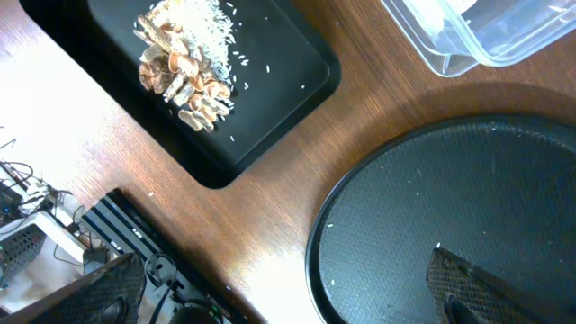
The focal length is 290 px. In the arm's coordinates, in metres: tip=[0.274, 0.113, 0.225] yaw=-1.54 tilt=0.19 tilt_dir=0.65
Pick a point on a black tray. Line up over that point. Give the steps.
Black tray: at (88, 25)
Where the gripper would land: (312, 129)
Offset right in the image ≈ -0.242 m
Offset up in the image ≈ 0.107 m
Image right, in the arm's axes = (cos(yaw), sin(yaw)) = (cos(-1.54), sin(-1.54)) = (0.031, -1.000)
Image up, in the arm's axes = (-sin(yaw), cos(yaw)) = (1.000, 0.031)
Move = offset right × image right + offset up × image up = -0.242 × (0.031, -1.000) + 0.107 × (1.000, 0.031) = (0.099, 0.245) m
New position = tip + move = (0.274, 0.113) + (0.099, 0.245) = (0.373, 0.358) m
Length of the move = √(0.099² + 0.245²) = 0.264 m
Lined up to begin with (within 0.02 m)? 0.264 ≥ 0.02, so no
